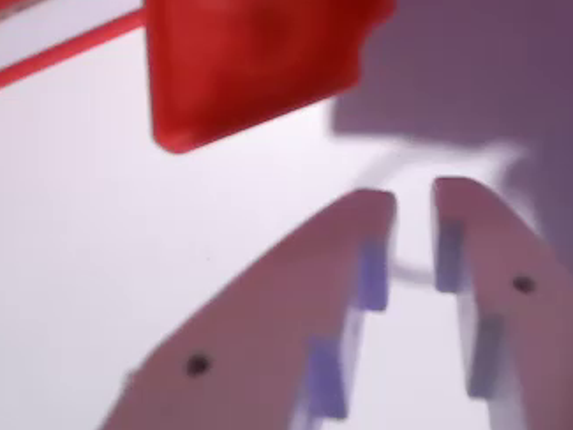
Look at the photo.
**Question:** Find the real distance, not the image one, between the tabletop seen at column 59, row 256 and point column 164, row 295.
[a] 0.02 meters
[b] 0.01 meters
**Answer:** a

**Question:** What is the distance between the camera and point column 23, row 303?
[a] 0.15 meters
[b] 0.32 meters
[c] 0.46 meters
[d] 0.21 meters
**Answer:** a

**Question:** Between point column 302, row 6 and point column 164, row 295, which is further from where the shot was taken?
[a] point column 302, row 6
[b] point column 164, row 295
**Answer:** b

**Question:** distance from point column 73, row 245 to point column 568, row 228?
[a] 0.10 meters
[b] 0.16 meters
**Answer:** a

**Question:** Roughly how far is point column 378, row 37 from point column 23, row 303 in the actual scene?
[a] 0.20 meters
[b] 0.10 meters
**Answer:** b

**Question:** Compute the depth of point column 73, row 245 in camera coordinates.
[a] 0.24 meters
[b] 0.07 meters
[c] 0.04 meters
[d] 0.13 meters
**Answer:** d

